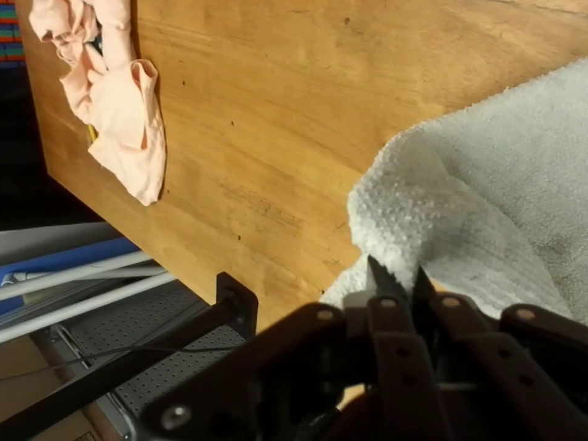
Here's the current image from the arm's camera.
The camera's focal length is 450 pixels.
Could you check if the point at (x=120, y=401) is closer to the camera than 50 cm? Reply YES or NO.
NO
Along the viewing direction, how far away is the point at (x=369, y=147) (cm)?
39.3 cm
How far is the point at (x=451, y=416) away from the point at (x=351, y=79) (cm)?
33.9 cm
